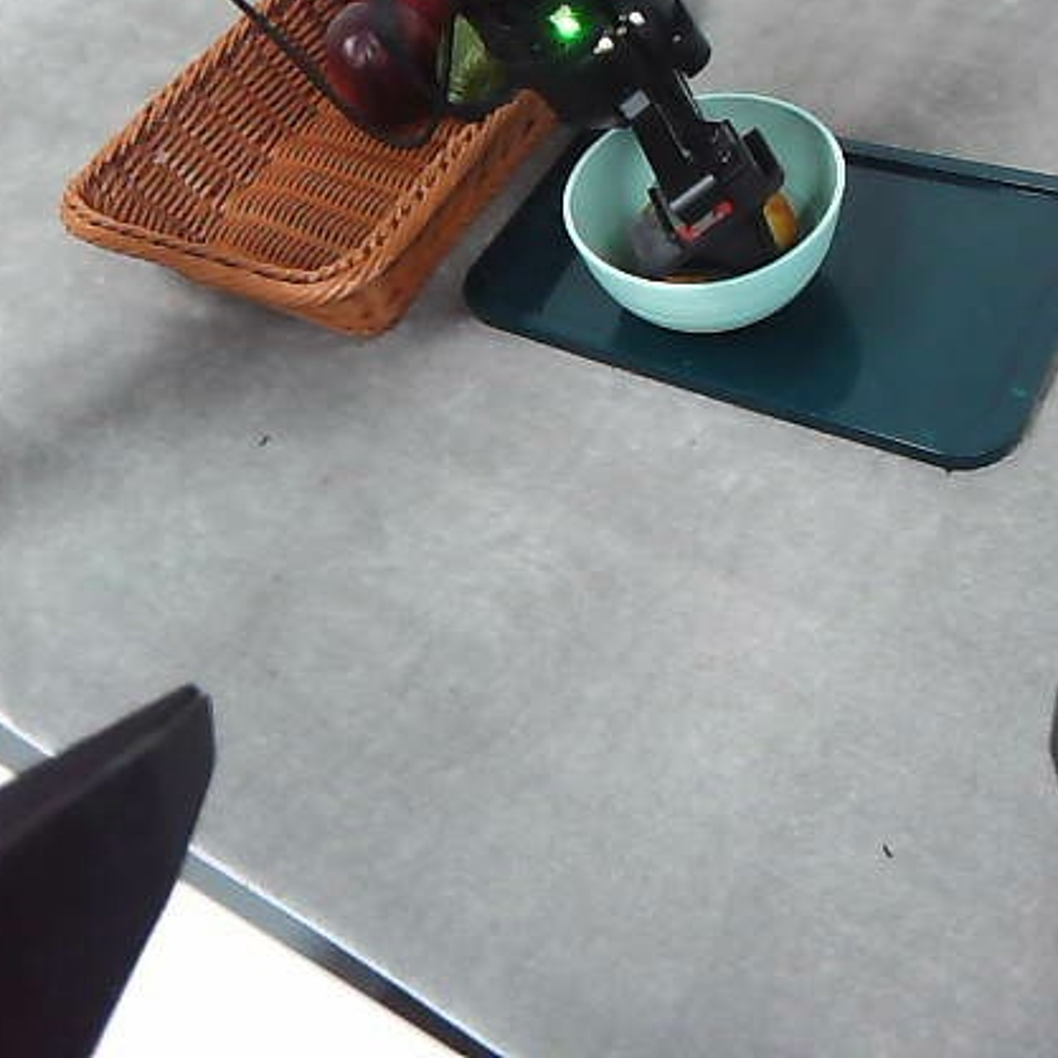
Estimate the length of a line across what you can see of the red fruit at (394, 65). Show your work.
Physical size ≈ 5.5 cm
Endpoints: (326, 65), (435, 65)
Size in the image = 435 - 326 = 109 px
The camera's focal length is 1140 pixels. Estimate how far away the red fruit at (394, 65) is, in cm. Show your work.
Depth = focal length · physical size / size in the image = 1140 · 5.5 / 109 = 57.5 cm
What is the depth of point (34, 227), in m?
0.648
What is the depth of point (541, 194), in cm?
58.1
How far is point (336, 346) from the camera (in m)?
0.546
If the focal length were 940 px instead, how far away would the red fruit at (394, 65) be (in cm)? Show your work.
Depth = focal length · physical size / size in the image = 940 · 5.5 / 109 = 47.4 cm
